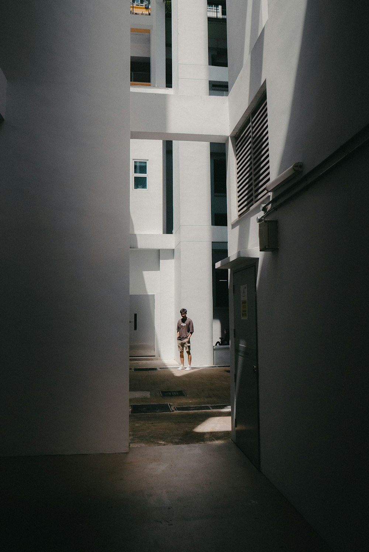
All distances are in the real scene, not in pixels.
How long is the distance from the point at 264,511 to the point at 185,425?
2690mm

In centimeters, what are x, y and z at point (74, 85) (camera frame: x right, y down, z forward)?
(-145, -252, 541)

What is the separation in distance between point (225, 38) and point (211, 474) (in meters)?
15.5

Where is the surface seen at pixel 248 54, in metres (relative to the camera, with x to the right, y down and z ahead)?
(0.81, -2.83, 5.22)

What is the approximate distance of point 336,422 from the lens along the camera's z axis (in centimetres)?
290

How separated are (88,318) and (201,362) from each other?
739 centimetres

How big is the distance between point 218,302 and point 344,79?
38.6 ft

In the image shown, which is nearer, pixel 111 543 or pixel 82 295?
pixel 111 543

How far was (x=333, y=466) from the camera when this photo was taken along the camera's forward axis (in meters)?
2.91

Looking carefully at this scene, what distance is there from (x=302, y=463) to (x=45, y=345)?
3222 millimetres

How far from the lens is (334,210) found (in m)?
2.99

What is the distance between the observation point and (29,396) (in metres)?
4.95

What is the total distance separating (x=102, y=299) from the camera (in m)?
5.24

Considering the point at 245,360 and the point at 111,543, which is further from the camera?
the point at 245,360

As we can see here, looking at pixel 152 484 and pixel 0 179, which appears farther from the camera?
pixel 0 179

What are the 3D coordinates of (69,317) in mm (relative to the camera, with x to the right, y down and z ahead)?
(-1445, 522, 5141)

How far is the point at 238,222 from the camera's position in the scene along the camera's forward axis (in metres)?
5.56

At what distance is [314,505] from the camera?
3.19m

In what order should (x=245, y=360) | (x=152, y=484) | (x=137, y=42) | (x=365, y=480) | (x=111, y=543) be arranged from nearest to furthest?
(x=365, y=480), (x=111, y=543), (x=152, y=484), (x=245, y=360), (x=137, y=42)

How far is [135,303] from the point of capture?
553 inches

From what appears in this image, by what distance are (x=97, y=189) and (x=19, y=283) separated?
1548 millimetres

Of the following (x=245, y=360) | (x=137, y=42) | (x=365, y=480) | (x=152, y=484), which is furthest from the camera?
(x=137, y=42)

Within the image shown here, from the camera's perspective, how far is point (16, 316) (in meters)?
5.03
